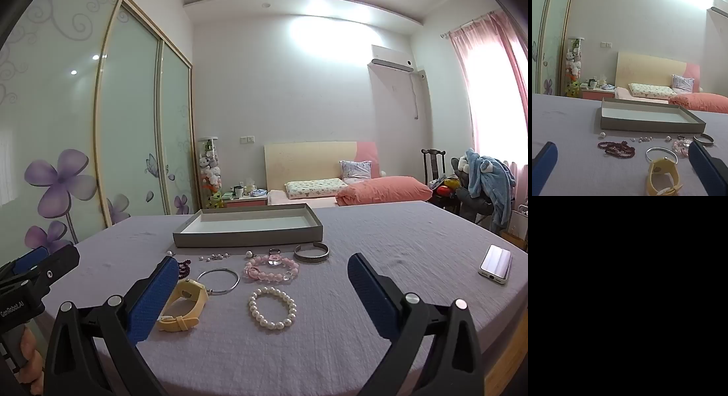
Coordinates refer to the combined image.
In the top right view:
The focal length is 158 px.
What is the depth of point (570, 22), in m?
2.219
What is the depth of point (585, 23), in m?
2.256
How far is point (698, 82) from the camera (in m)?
2.591
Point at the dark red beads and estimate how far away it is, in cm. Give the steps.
Pixel: (617, 149)
Endpoints: (603, 149), (635, 149)
Span in pixels = 635 - 603 = 32 px
Physical span ≈ 6.8 cm
Distance from the camera = focal length · physical span / span in pixels = 158 · 6.8 / 32 = 33.6 cm
